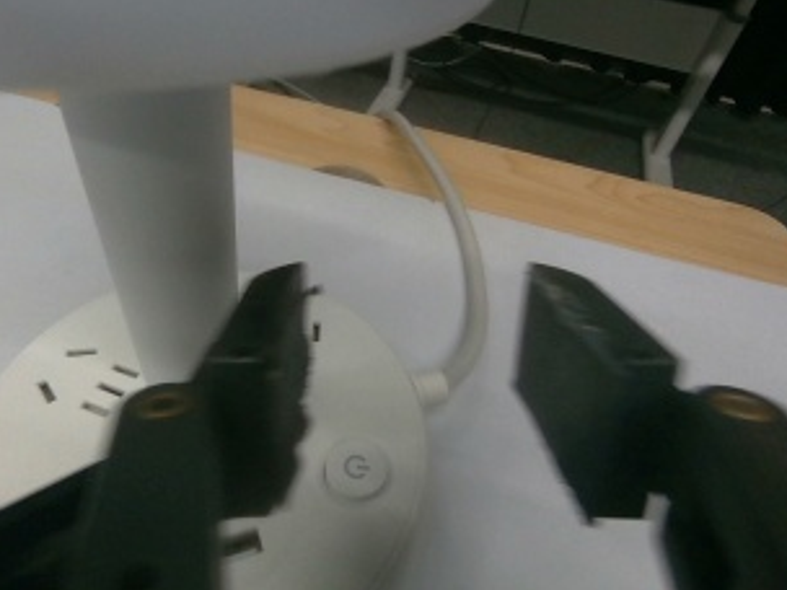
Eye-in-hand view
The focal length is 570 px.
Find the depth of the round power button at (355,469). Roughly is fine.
14 cm
